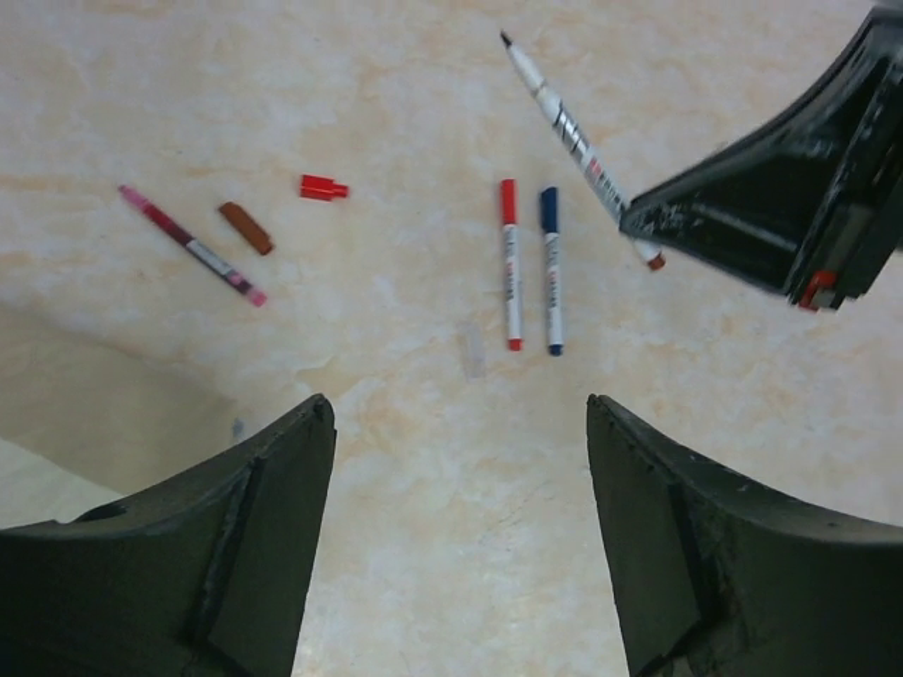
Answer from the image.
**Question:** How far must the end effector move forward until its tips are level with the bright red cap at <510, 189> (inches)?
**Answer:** 11.4

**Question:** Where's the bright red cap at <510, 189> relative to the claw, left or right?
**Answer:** right

